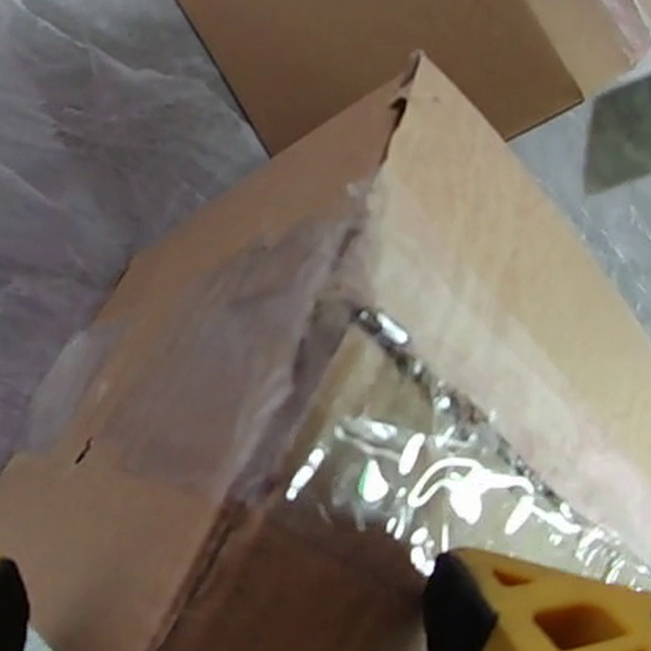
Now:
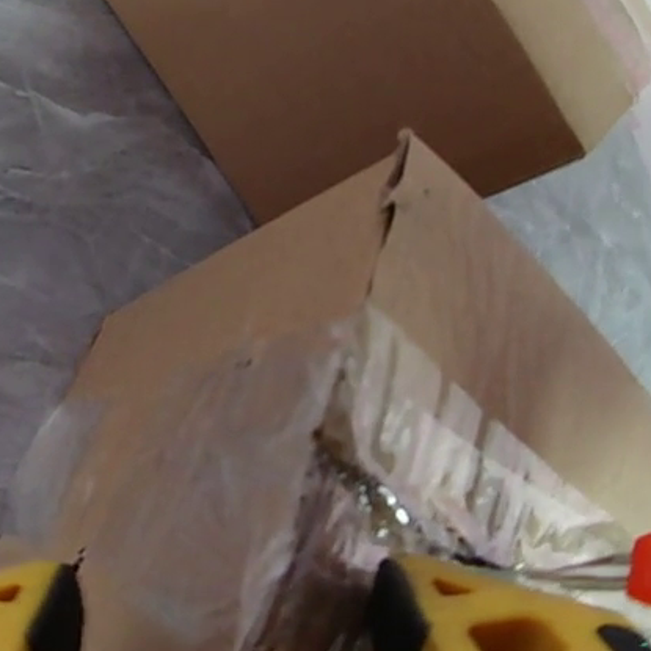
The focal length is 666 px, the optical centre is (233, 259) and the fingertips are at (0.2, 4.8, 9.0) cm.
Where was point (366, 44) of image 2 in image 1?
[391, 6]
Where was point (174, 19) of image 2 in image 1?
out of view
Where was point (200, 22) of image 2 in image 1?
out of view
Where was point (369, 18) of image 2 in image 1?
out of view
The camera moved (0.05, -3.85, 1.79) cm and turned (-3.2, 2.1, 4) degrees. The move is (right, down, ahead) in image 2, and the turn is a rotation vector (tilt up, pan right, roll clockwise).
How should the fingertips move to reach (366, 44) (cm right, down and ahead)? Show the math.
In image 1: (391, 6)
Lens distortion: too large to triangulate
Depth ≈ 19.9 cm
Right of the camera ≈ 4.2 cm
Down from the camera ≈ -6.8 cm
Offset = (right, down, depth) − fingertips = (4.2, -6.8, 19.9) − (0.2, 4.8, 9.0) = (4.0, -11.6, 10.9) cm
Between the fingers? no
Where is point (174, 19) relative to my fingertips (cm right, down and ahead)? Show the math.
In image 1: out of view, so can't triangulate
Depth ≈ 25.9 cm
Right of the camera ≈ -2.4 cm
Down from the camera ≈ -9.8 cm
Offset = (right, down, depth) − fingertips = (-2.4, -9.8, 25.9) − (0.2, 4.8, 9.0) = (-2.6, -14.6, 16.9) cm
Between the fingers? no
